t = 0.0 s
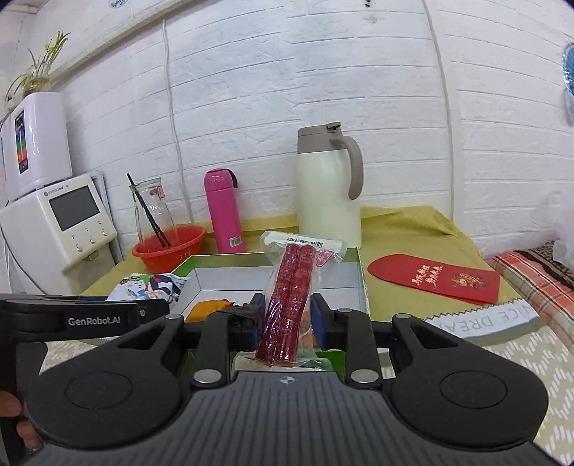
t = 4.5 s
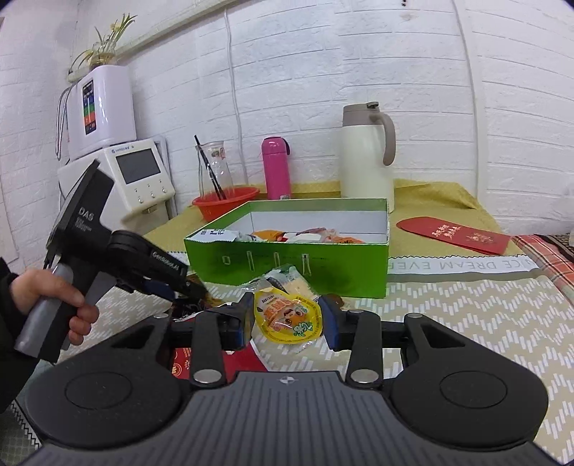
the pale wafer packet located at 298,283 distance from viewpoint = 26.6 centimetres
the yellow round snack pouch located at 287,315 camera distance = 12.8 centimetres
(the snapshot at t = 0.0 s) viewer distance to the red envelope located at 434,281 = 37.6 centimetres
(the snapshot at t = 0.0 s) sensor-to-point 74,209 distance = 56.9 centimetres
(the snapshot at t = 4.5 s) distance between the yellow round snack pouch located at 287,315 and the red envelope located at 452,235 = 42.9 centimetres
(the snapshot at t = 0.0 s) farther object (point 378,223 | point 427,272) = point 378,223
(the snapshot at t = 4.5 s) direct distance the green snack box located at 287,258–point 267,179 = 41.2 centimetres
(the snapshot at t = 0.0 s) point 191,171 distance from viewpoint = 64.2 centimetres
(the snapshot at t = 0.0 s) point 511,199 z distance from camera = 54.1 centimetres
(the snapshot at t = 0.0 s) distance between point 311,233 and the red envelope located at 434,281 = 25.6 centimetres
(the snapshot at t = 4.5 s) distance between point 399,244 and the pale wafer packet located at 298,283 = 25.0 centimetres
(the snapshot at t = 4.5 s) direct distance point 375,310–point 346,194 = 39.2 centimetres
